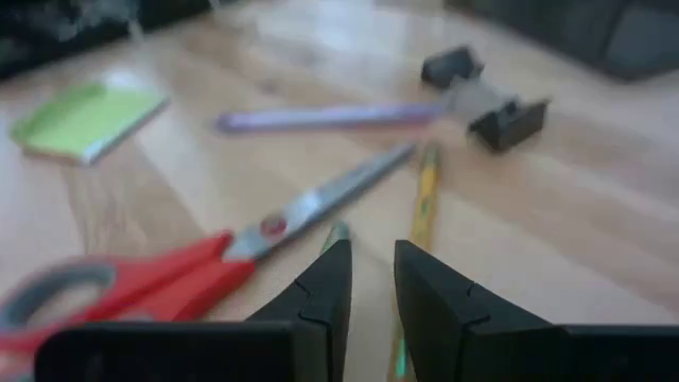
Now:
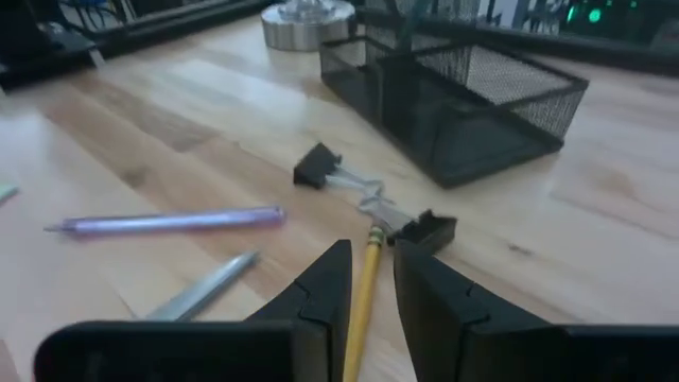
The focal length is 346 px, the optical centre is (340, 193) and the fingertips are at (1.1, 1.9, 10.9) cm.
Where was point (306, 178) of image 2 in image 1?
[432, 74]
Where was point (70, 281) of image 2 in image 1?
[235, 166]
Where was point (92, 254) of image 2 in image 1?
[249, 145]
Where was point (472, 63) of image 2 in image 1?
out of view
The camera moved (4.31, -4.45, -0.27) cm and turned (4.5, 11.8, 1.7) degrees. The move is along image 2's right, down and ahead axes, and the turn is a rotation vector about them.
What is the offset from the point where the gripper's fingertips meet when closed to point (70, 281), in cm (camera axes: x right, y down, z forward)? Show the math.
Match in image 1: (235, 166)
Lens distortion: small
Corrected for the turn = (235, 166) rotated by (-4.5, -11.8, -1.7) degrees = (151, 197)
Shift in y = 197 - 281 = -84 px
Pixels from centre = 197 - 193 = 4 px
Depth = (focal length * move down - pixels from centre * move ahead) / shift = (346 * (-4.45) - 4 * (-0.27)) / (-84) = (-1539.7 - (-1.08)) / (-84) = -1538.62 / (-84) = 18.3 cm
Right of the camera ~ -14.5 cm
Down from the camera ~ 4.8 cm
From the fingertips = (right, down, depth) - fingertips = (-14.5, 4.8, 18.3) - (1.1, 1.9, 10.9) = (-15.6, 2.9, 7.4) cm
Is that point where the fingertips would close? no
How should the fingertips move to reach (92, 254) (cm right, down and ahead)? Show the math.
Match in image 1: (249, 145)
Lens distortion: small
Corrected for the turn = (249, 145) rotated by (-4.5, -11.8, -1.7) degrees = (167, 174)
Shift in y = 174 - 254 = -80 px
Pixels from centre = 174 - 193 = -19 px
Depth = (focal length * move down - pixels from centre * move ahead) / shift = (346 * (-4.45) - (-19) * (-0.27)) / (-80) = (-1539.7 - 5.13) / (-80) = -1544.83 / (-80) = 19.3 cm
Right of the camera ~ -14.0 cm
Down from the camera ~ 3.5 cm
From the fingertips = (right, down, depth) - fingertips = (-14.0, 3.5, 19.3) - (1.1, 1.9, 10.9) = (-15.1, 1.6, 8.4) cm
Is that point where the fingertips would close? no
